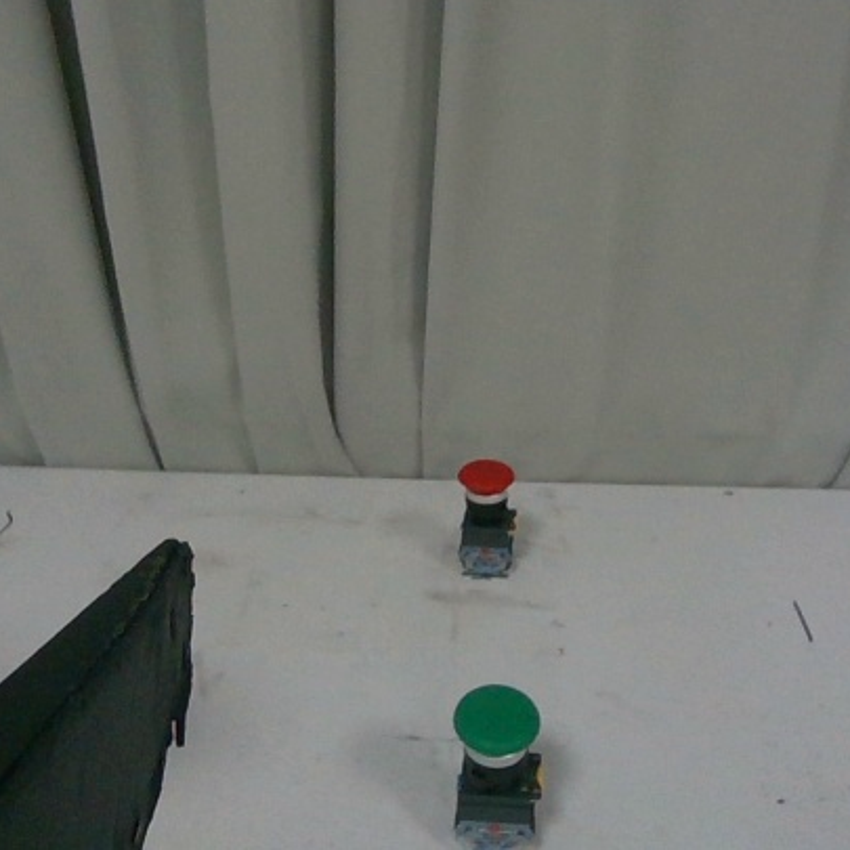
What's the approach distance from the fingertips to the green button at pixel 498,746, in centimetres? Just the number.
14.3
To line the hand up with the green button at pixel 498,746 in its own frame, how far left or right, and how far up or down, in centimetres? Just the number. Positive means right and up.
1.8, -24.4
